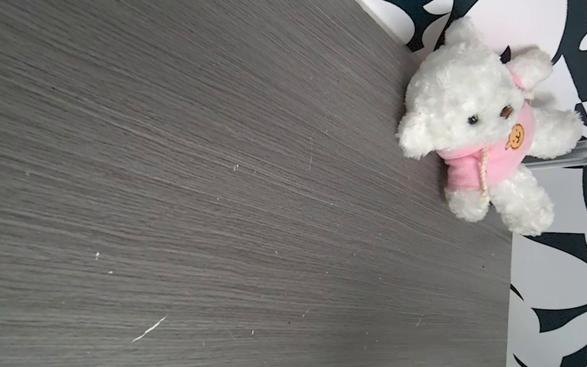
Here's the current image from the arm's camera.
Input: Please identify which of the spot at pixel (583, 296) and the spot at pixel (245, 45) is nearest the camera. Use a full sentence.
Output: Between the spot at pixel (583, 296) and the spot at pixel (245, 45), the one that comes first in depth is the spot at pixel (245, 45).
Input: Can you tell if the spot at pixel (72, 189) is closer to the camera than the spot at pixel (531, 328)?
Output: Yes
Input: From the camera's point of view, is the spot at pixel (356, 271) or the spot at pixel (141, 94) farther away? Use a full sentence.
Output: Comparing the spot at pixel (141, 94) with the spot at pixel (356, 271), the object at greater depth is the spot at pixel (356, 271).
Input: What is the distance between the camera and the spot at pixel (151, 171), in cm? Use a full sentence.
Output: In camera coordinates, the spot at pixel (151, 171) has a depth of 23.6 centimetres.
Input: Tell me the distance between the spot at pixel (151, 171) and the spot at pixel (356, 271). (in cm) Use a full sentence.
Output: The Euclidean distance from the spot at pixel (151, 171) to the spot at pixel (356, 271) measures 23.4 centimetres.
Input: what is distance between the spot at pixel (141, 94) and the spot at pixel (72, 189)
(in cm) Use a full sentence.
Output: The spot at pixel (72, 189) lies at a distance from the spot at pixel (141, 94) of about 7.4 centimetres.
